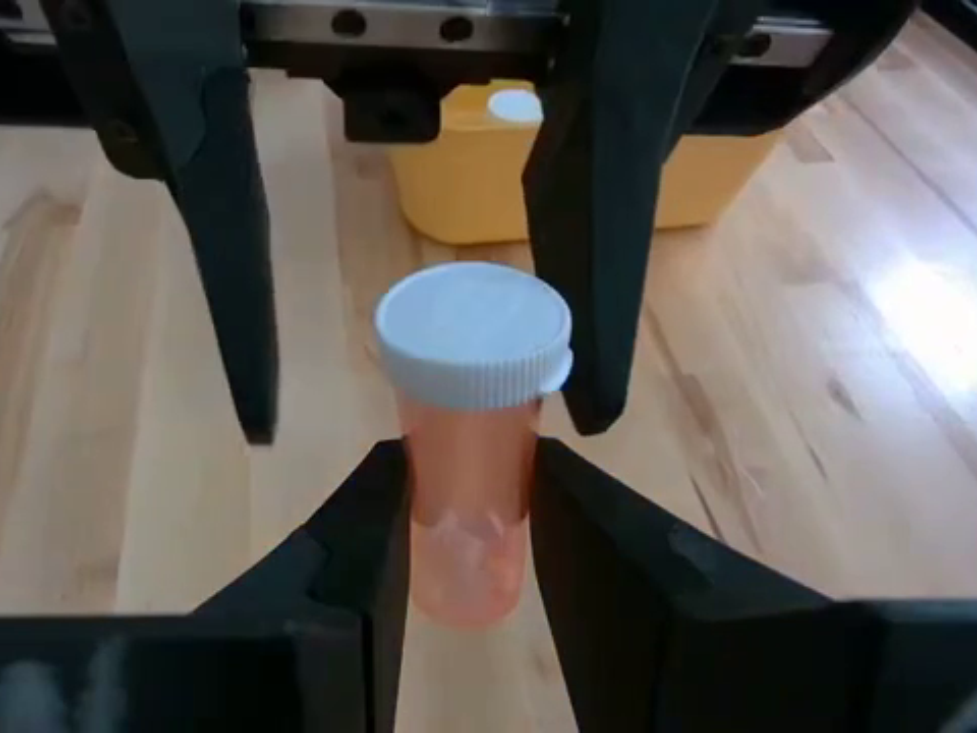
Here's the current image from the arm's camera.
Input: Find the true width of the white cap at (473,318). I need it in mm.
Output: 23 mm
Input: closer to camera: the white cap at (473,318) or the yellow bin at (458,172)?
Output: the white cap
